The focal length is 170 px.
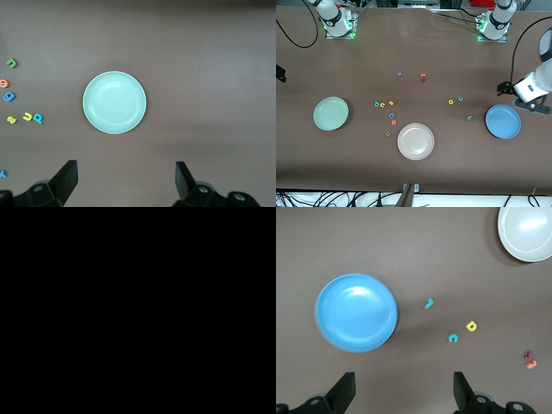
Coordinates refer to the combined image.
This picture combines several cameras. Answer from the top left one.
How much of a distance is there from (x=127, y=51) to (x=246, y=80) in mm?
408

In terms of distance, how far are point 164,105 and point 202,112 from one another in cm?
13.2

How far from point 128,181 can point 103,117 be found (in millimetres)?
242

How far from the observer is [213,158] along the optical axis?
582 millimetres

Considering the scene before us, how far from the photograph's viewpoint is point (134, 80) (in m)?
0.52

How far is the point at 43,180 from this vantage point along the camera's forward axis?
57.3 cm

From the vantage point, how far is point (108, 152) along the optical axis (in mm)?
569

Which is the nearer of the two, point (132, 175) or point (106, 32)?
point (106, 32)

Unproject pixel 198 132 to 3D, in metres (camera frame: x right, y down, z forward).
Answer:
(0.202, 0.096, 0.571)

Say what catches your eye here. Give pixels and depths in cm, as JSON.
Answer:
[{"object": "green plate", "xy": [114, 102], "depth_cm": 54.5}]

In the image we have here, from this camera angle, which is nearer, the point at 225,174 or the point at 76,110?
the point at 76,110

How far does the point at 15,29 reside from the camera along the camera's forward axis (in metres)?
0.52

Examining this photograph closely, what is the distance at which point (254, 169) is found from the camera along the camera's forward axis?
0.59m

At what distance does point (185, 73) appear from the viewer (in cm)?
55.0

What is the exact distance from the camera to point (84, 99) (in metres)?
0.53

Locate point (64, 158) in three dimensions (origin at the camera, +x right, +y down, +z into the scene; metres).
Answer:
(-0.254, 0.186, 0.567)

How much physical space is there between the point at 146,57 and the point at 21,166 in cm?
55.8

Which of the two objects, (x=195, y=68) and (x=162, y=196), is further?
(x=162, y=196)
